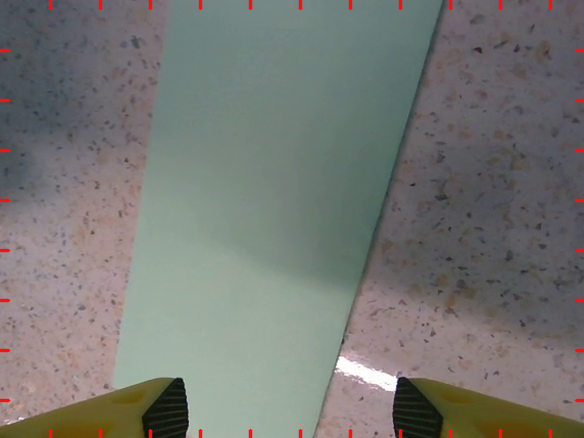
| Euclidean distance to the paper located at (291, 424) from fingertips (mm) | 70 |
